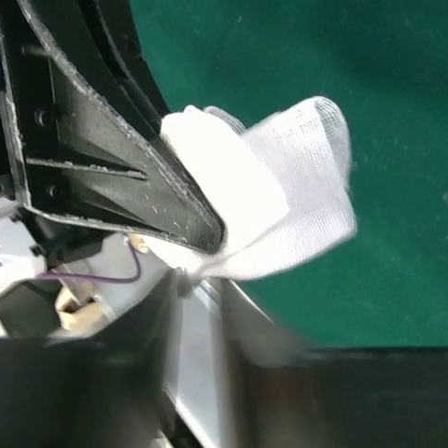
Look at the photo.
Do I correct left or right to get aligned with the green cloth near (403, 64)? Format: JSON
=> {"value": "right"}
How far must you still advance to be level with the green cloth (mm)? Roughly is fine. Format: JSON
=> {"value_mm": 101}
